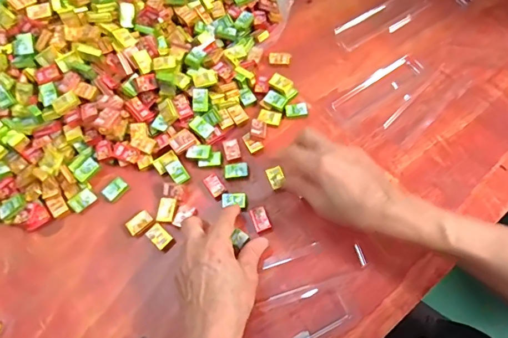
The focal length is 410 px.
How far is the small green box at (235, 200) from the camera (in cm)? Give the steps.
Edge pixels: (221, 200), (247, 200)
Real span ≈ 2.8 cm
Span in the image = 247 - 221 = 26 px
Depth = focal length × real span / span in the image = 410 × 2.8 / 26 = 44.2 cm
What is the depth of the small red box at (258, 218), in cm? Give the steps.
Edge pixels: (255, 207), (264, 231)
Real span ≈ 2.7 cm
Span in the image = √((264 - 255)² + (231 - 207)²) = 26 px
Depth = focal length × real span / span in the image = 410 × 2.7 / 26 = 42.6 cm
